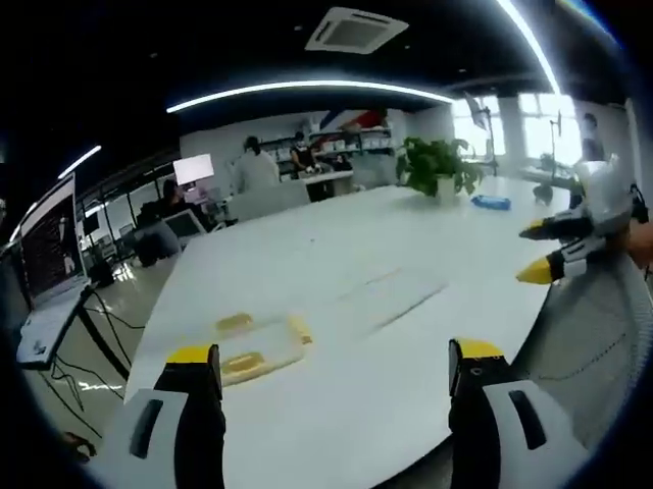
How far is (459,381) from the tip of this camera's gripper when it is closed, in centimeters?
8.1

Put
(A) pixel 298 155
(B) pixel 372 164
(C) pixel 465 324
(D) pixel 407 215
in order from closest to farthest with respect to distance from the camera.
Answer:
1. (C) pixel 465 324
2. (D) pixel 407 215
3. (B) pixel 372 164
4. (A) pixel 298 155

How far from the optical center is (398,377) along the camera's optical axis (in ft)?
0.685

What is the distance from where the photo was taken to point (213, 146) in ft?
13.596

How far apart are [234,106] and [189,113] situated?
1028 millimetres

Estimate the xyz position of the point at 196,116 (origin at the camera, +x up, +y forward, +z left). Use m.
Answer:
(2.796, 3.397, 2.984)

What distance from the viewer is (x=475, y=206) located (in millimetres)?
758

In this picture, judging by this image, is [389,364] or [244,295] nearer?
[389,364]

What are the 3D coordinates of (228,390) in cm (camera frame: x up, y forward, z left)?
(-19.0, 20.9, 13.7)

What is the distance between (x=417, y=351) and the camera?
237 millimetres

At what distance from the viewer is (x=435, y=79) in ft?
11.175

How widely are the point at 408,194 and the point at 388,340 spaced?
100.8 centimetres

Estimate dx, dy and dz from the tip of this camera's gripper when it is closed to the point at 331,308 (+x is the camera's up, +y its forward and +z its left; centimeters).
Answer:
(-5.7, 23.2, 0.1)

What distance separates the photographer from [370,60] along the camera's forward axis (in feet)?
9.459

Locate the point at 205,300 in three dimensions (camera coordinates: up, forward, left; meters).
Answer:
(-0.128, 0.425, 0.294)

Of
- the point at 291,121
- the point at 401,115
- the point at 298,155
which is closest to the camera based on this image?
the point at 298,155

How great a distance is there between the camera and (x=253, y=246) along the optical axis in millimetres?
717

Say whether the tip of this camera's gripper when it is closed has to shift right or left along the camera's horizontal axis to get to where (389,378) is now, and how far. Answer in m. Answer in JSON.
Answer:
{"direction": "right", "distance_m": 0.067}

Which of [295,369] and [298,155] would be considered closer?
[295,369]

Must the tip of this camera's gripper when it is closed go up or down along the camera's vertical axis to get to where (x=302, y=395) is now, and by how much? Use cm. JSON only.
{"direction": "down", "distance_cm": 12.4}

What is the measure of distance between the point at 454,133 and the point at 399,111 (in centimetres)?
190.8

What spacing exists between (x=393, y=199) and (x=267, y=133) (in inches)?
185.40

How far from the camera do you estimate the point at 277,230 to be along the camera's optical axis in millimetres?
842

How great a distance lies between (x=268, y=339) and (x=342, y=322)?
117 mm

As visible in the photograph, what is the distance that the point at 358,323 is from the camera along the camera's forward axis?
1.020ft

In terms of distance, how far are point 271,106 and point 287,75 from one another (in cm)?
142.1

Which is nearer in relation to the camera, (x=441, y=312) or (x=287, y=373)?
(x=287, y=373)
